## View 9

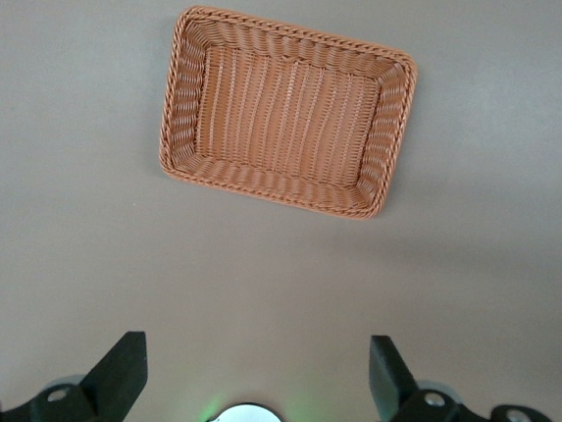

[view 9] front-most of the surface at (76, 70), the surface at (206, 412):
The surface at (76, 70)
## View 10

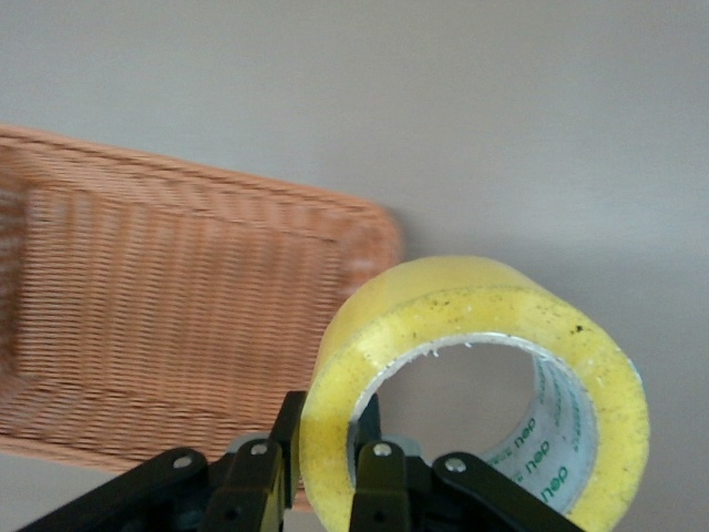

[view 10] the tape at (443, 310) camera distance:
123 mm
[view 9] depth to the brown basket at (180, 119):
580 mm
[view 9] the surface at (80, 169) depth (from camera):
640 mm
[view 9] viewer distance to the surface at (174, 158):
580 mm
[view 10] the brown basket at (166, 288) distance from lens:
370 mm
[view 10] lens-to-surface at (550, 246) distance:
370 mm
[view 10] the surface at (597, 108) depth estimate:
357 mm
